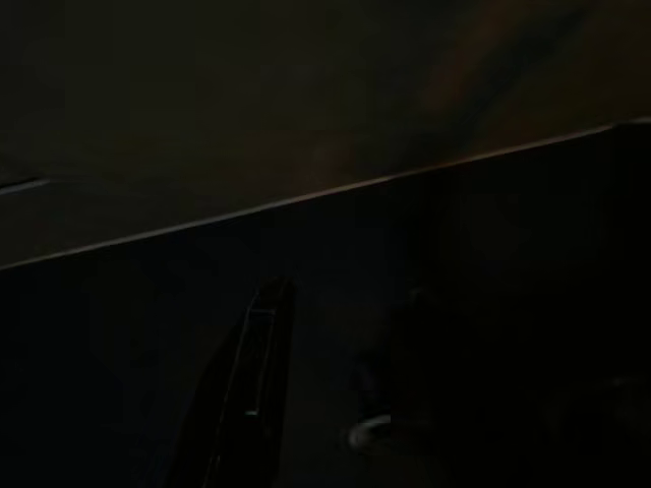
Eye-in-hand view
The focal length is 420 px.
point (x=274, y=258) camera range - 0.700 meters.
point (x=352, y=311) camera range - 0.679 meters.
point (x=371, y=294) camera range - 0.686 meters.
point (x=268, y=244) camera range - 0.704 meters.
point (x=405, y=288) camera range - 0.689 meters.
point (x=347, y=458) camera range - 0.629 meters.
